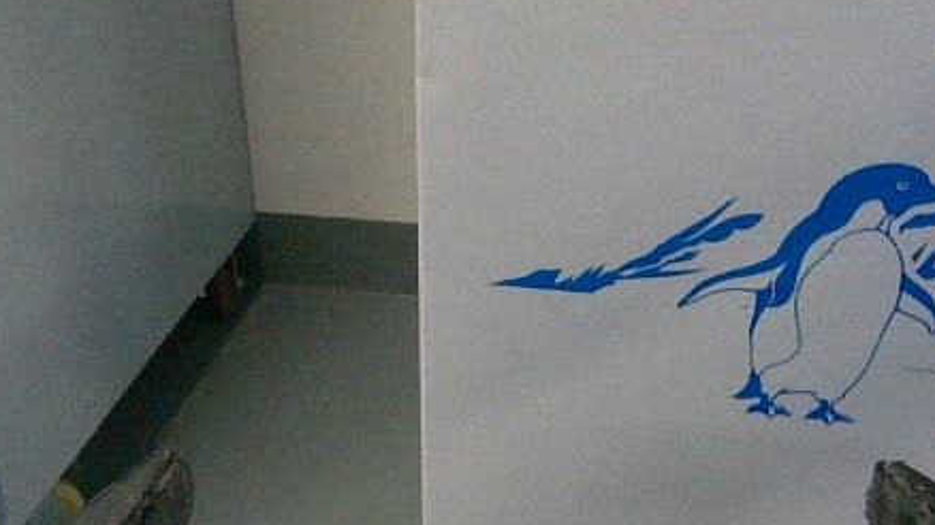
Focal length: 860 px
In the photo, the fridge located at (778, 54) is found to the right of the gripper.
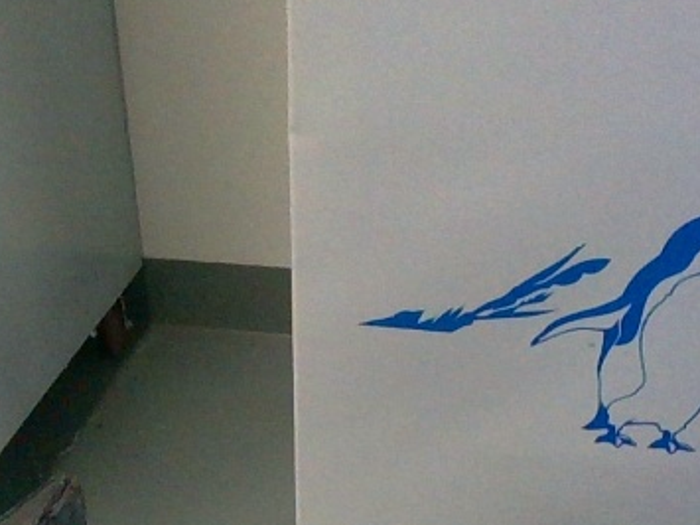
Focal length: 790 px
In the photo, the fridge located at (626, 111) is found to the right of the gripper.
